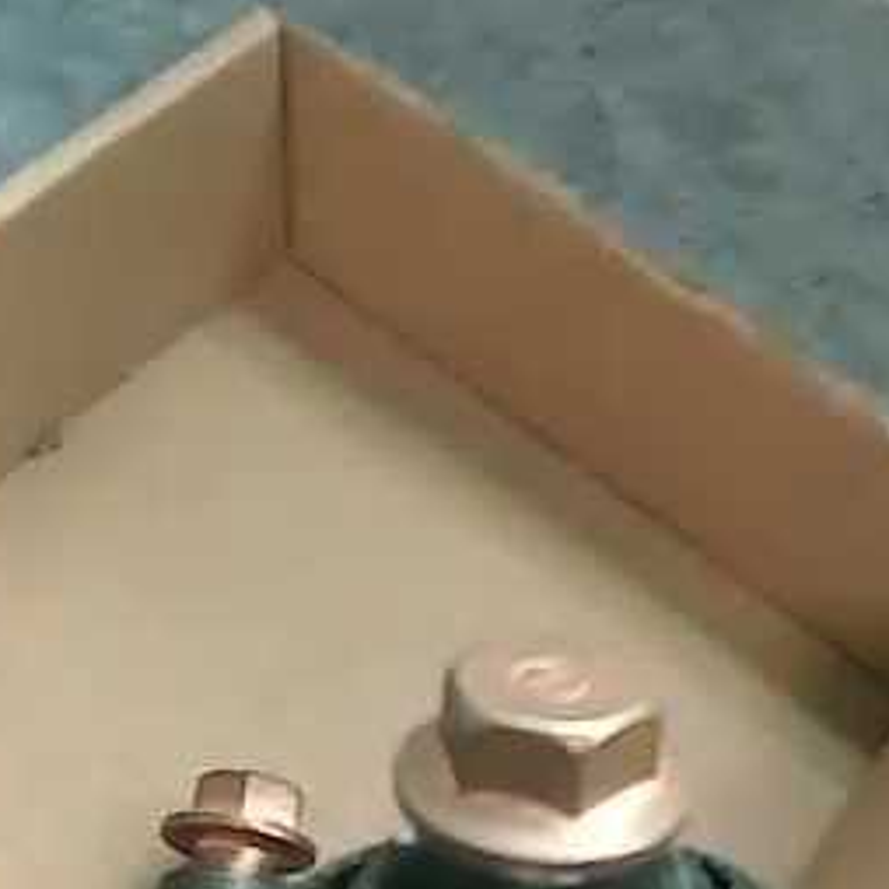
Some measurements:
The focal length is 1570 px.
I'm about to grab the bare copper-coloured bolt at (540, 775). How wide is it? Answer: 1.9 centimeters
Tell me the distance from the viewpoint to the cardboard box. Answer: 25.6 centimeters
